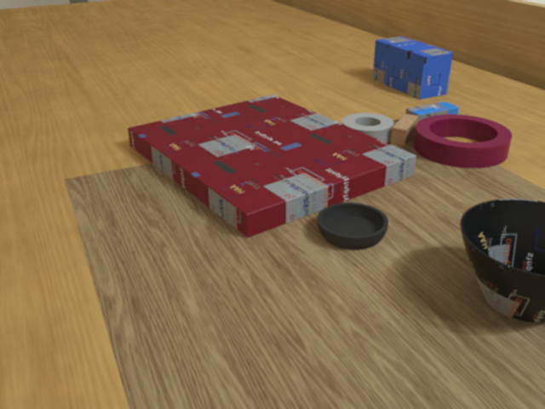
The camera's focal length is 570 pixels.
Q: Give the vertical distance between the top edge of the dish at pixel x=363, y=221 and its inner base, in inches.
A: 0.4
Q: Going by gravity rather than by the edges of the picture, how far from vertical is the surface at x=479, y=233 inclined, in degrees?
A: 24
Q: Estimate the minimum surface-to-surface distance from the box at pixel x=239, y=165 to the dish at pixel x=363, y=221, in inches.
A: 0.7
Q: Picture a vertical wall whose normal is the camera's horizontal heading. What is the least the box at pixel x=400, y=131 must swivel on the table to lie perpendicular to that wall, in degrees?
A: 28
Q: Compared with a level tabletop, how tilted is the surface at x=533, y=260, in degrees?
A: 63
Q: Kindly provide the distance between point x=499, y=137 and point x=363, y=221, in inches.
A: 9.0
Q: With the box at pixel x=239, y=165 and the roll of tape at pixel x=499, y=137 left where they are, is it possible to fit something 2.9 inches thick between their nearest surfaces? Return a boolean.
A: False
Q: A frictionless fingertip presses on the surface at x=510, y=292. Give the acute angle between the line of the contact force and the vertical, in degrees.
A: 66
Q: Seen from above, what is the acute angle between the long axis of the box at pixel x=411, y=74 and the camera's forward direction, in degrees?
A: 26
